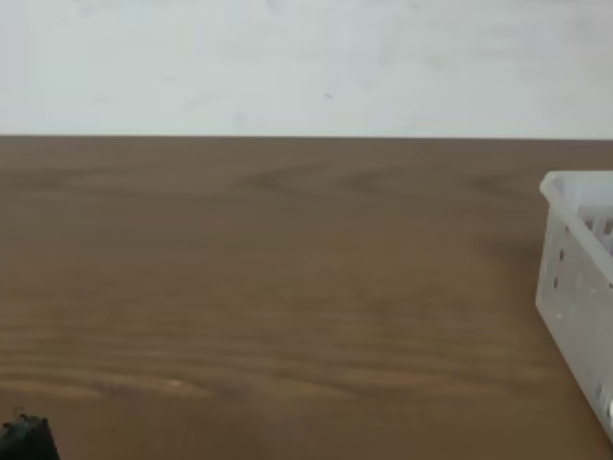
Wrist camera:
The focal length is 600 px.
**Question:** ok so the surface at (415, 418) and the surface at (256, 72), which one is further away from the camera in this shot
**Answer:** The surface at (256, 72).

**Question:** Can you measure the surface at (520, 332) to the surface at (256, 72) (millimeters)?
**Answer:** 349 millimeters.

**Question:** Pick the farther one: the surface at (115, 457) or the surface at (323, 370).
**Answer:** The surface at (323, 370).

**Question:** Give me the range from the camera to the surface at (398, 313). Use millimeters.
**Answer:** 379 millimeters.

